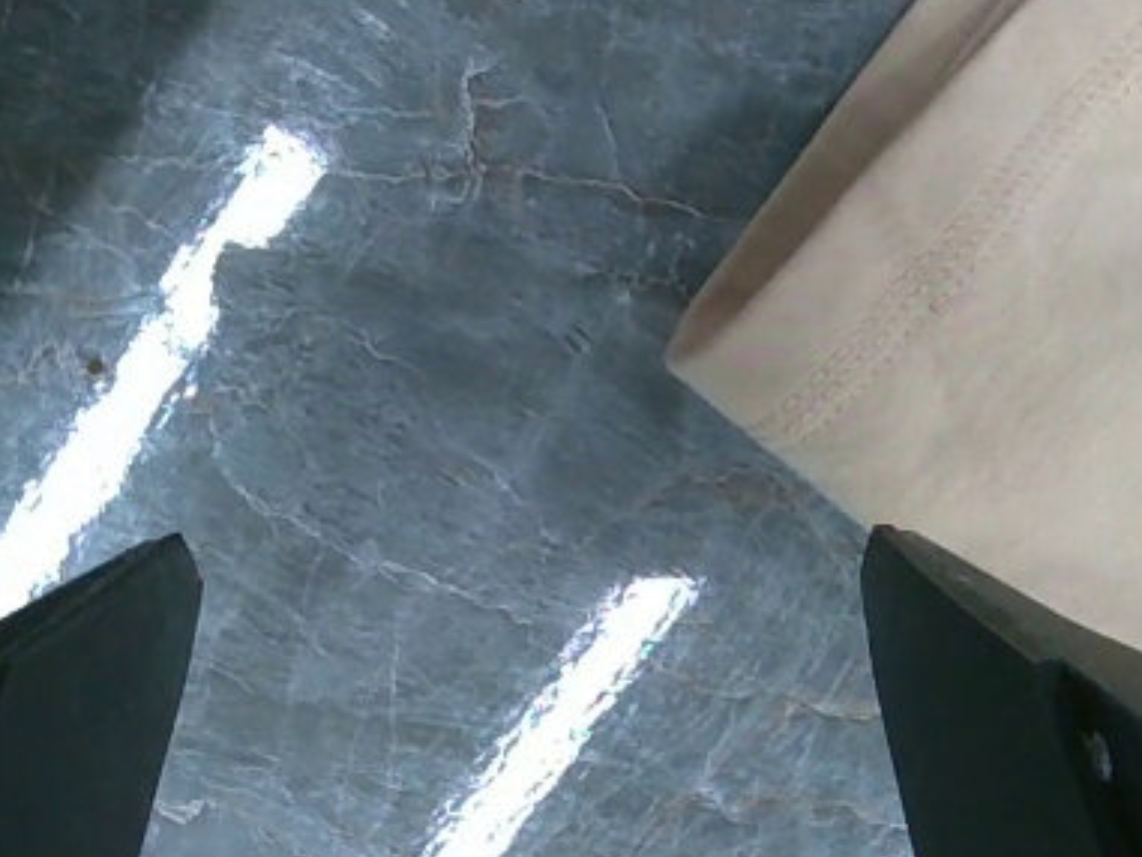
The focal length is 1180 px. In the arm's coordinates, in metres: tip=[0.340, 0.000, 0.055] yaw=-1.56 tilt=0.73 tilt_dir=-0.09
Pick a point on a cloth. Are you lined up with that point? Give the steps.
Cloth: pixel (1104, 304)
Going straight down, the gripper lands at: (503, 492)
Error right in the picture ≈ 0.100 m
Error up in the picture ≈ 0.030 m
Picture right, in the arm's axes = (cos(yaw), sin(yaw)) = (cos(-1.56), sin(-1.56)) = (0.011, -1.000)
Picture up, in the arm's axes = (-sin(yaw), cos(yaw)) = (1.000, 0.011)
Move = error right × picture right + error up × picture up = 0.100 × (0.011, -1.000) + 0.030 × (1.000, 0.011) = (0.031, -0.100) m
Target = tip + move = (0.340, 0.000) + (0.031, -0.100) = (0.371, -0.100) m
Length of the move = √(0.031² + (-0.100)²) = 0.105 m
Lined up (within 0.02 m)? 0.105 ≥ 0.02, so no
